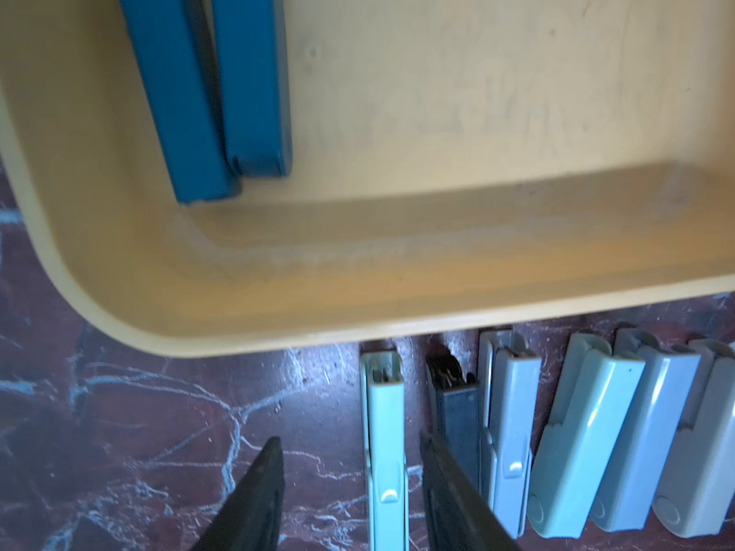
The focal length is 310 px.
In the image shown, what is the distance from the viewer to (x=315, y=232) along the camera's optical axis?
18.3cm

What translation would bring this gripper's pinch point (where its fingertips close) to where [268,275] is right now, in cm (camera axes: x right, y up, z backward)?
(-5.3, 5.0, -8.1)

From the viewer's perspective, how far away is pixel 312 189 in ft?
0.586

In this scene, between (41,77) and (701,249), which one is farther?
(701,249)

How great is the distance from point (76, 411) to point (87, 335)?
0.174 feet

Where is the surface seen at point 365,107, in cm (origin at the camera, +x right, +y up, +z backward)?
(-0.2, 8.7, -17.1)

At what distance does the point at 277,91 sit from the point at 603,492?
1.052ft

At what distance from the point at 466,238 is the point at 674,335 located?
7.11 inches

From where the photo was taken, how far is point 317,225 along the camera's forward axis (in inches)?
7.19

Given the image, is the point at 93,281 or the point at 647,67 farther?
the point at 647,67

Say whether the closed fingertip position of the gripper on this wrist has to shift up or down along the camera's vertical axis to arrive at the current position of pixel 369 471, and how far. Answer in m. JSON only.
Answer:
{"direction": "down", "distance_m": 0.070}

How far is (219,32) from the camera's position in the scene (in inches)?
5.09

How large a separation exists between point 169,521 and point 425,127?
312 mm

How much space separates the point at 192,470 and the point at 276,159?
0.700 feet

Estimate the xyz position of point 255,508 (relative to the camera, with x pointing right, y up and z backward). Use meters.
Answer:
(-0.025, -0.048, -0.067)

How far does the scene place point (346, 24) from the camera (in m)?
0.161

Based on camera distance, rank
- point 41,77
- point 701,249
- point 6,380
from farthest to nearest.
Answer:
point 6,380, point 701,249, point 41,77

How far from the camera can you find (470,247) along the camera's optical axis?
19.3cm

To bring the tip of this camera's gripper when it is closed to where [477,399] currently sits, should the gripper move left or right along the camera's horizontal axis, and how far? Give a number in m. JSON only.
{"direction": "right", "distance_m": 0.070}

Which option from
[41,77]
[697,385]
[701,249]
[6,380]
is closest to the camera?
[41,77]

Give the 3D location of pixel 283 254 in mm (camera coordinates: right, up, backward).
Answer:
(-50, 12, -181)

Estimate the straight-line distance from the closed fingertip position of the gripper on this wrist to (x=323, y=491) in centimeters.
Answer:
17.4

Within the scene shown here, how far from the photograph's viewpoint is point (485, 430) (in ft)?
0.702

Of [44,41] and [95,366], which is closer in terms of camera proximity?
[44,41]

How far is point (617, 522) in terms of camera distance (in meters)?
0.229

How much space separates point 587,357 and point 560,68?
0.163m

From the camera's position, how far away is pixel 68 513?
0.212m
